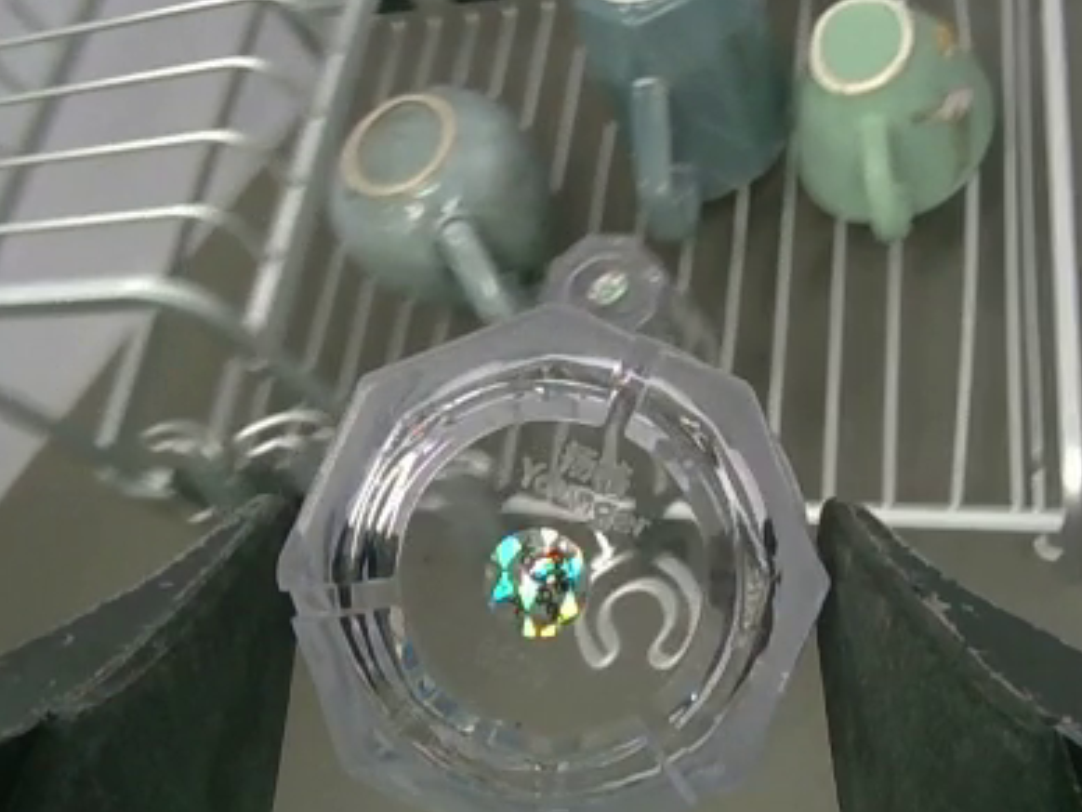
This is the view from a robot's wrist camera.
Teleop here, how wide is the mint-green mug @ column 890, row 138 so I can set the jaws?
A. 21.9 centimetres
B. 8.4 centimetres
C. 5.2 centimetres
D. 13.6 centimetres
B. 8.4 centimetres
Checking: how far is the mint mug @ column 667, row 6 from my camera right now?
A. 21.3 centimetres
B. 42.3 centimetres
B. 42.3 centimetres
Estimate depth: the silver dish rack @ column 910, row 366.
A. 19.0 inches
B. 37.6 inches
A. 19.0 inches
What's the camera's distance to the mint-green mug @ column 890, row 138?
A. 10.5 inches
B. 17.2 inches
B. 17.2 inches
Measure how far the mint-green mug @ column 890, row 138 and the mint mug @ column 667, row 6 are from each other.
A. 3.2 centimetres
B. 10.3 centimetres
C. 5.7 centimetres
B. 10.3 centimetres
